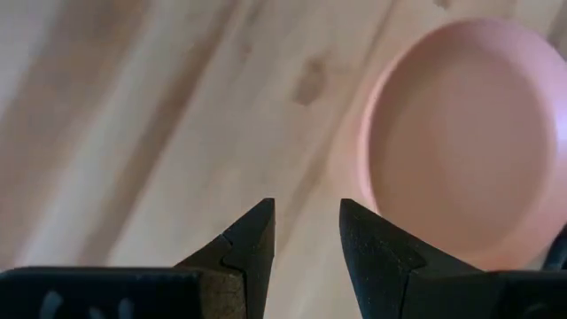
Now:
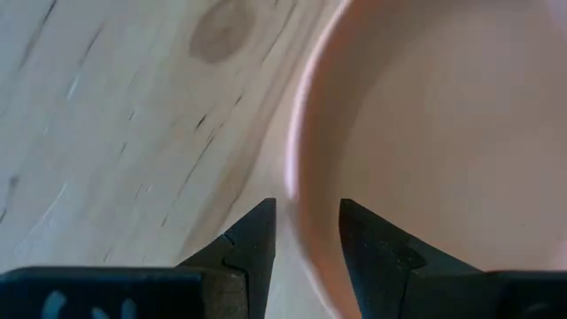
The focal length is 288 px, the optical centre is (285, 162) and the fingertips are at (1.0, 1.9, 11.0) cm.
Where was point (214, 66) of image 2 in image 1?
[304, 107]
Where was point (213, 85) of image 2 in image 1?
[303, 119]
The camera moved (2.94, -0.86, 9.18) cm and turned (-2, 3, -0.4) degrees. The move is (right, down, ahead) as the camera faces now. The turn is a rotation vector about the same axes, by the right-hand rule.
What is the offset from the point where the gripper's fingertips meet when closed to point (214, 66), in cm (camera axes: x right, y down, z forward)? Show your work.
In image 1: (304, 107)
Lens distortion: small
Without the rotation = (304, 107) rotated by (2, -3, 0.4) degrees = (289, 97)
Shift in x = 289 - 214 = 75 px
Pixels from centre = 289 - 285 = 4 px
Depth = (focal length × move right - pixels from centre × move ahead) / shift = (288 × 2.94 - 4 × 9.18) / 75 = (846.72 - 36.72) / 75 = 810 / 75 = 10.8 cm
Right of the camera = (x - centre x) × depth / focal length = (214 - 285) × 10.8 / 288 = -2.7 cm
Down from the camera = (y - centre y) × depth / focal length = (66 - 162) × 10.8 / 288 = -3.6 cm
From the fingertips = (right, down, depth) - fingertips = (-2.7, -3.6, 10.8) - (1.0, 1.9, 11.0) = (-3.7, -5.5, -0.2) cm
If I closed now, would that point be between the fingertips? no
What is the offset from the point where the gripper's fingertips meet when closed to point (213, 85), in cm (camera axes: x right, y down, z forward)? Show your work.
In image 1: (303, 119)
Lens distortion: small
Without the rotation = (303, 119) rotated by (2, -3, 0.4) degrees = (288, 109)
Shift in x = 288 - 213 = 75 px
Pixels from centre = 288 - 285 = 3 px
Depth = (focal length × move right - pixels from centre × move ahead) / shift = (288 × 2.94 - 3 × 9.18) / 75 = (846.72 - 27.54) / 75 = 819.18 / 75 = 10.9 cm
Right of the camera = (x - centre x) × depth / focal length = (213 - 285) × 10.9 / 288 = -2.7 cm
Down from the camera = (y - centre y) × depth / focal length = (85 - 162) × 10.9 / 288 = -2.9 cm
From the fingertips = (right, down, depth) - fingertips = (-2.7, -2.9, 10.9) - (1.0, 1.9, 11.0) = (-3.7, -4.8, -0.1) cm
If I closed now, would that point be between the fingertips? no
